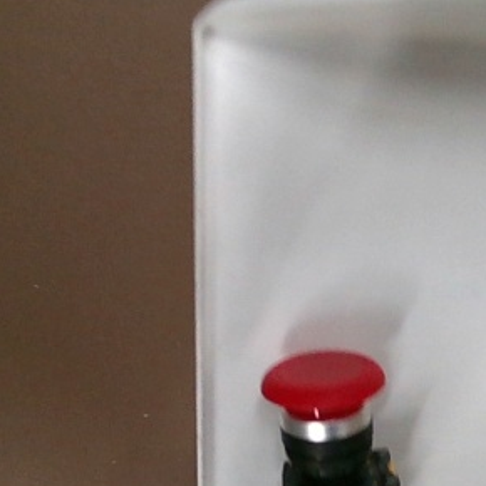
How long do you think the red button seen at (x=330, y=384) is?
About 4.0 cm, I think.

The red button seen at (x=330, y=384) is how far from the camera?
21.1 cm, roughly.

